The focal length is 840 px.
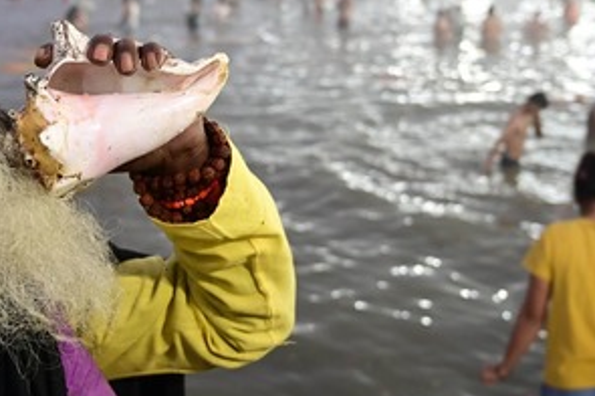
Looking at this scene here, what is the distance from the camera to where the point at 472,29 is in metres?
22.1

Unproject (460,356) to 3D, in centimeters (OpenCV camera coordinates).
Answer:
(105, 102, 566)

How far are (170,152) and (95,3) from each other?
34365mm

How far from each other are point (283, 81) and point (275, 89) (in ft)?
2.55

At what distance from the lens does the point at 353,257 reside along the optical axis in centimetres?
729

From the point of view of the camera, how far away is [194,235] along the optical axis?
5.04ft

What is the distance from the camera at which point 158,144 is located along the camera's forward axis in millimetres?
1395

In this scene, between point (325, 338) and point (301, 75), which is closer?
point (325, 338)

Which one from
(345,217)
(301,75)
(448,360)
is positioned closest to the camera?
(448,360)

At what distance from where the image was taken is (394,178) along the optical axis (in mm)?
9475

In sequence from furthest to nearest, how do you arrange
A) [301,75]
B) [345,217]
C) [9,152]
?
[301,75] > [345,217] > [9,152]

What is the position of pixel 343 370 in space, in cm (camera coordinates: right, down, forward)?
(29, 110, 553)

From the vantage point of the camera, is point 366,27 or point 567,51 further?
point 366,27

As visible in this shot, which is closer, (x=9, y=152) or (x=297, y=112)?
(x=9, y=152)

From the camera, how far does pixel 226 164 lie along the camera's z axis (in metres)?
1.52

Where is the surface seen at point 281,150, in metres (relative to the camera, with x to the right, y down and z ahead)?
(-0.21, -0.61, 10.72)

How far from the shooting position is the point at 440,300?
6.45 m

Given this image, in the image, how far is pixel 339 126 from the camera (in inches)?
469

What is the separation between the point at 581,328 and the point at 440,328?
2.31 metres

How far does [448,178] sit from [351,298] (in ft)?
10.8

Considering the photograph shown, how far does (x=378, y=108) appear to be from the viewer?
13001 mm

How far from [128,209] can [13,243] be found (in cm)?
706

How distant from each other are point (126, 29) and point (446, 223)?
16481mm
